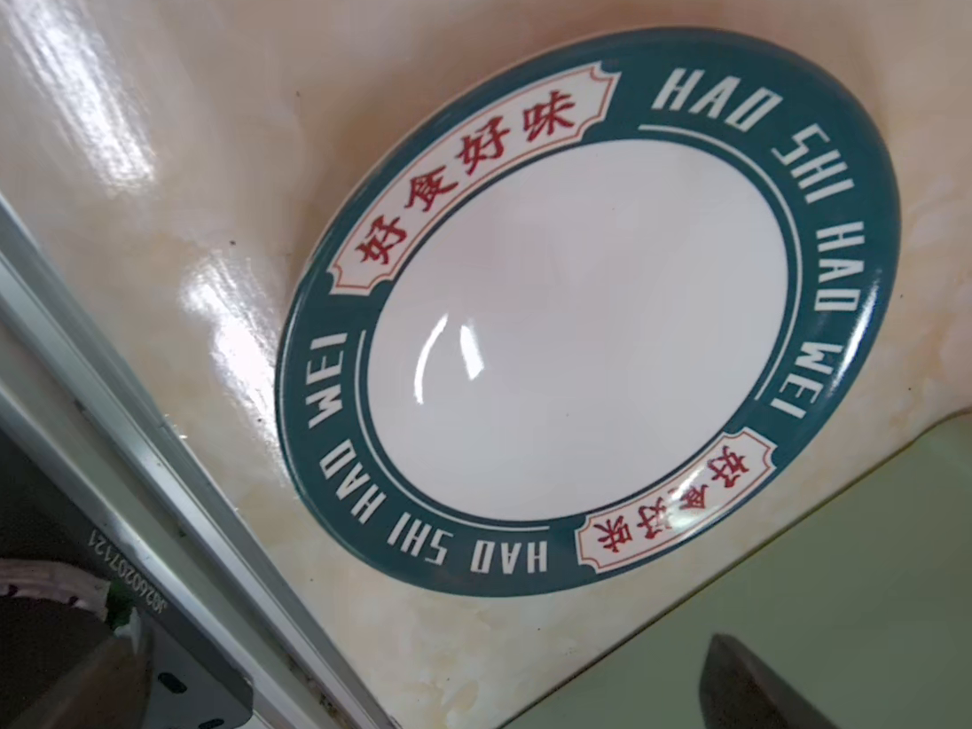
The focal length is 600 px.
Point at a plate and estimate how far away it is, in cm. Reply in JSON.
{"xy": [591, 302], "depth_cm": 17.1}
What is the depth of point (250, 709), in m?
0.246
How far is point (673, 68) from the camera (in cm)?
12.8
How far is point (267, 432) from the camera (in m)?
0.179
